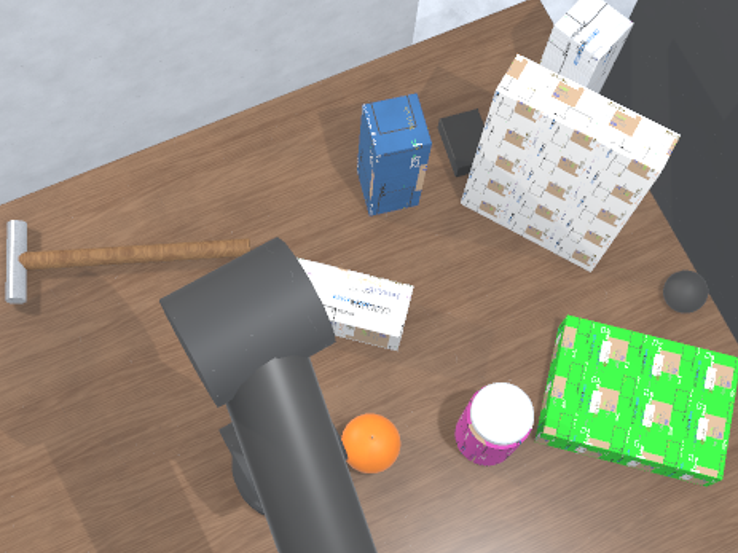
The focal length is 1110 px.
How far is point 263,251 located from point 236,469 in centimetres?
53.1

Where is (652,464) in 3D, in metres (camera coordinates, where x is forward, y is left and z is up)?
(1.391, -0.352, -0.234)

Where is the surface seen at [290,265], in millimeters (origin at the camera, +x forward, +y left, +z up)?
(898, 63, 9)

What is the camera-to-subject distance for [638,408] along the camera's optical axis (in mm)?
1399

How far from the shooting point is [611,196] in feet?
4.313

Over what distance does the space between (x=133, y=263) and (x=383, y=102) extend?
404 mm

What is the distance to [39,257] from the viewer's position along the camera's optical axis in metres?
1.463

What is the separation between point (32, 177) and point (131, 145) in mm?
205

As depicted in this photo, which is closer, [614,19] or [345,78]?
[614,19]

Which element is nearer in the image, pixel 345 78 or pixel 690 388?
pixel 690 388

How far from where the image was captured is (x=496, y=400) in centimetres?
130.7

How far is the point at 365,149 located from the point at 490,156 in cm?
16.0

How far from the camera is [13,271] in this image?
57.25 inches

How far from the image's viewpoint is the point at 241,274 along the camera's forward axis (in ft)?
2.952

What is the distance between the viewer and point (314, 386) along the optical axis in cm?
92.3

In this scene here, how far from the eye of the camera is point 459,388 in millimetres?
1457

